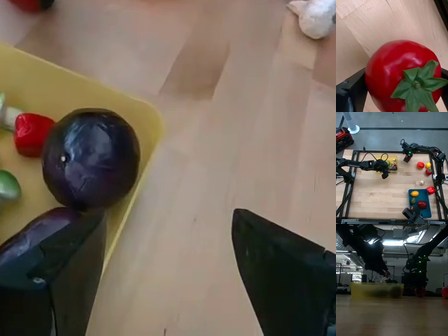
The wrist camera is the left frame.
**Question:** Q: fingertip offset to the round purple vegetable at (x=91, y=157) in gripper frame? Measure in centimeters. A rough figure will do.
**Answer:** 3 centimeters to the left, 0 centimeters up and 7 centimeters forward in the hand's frame.

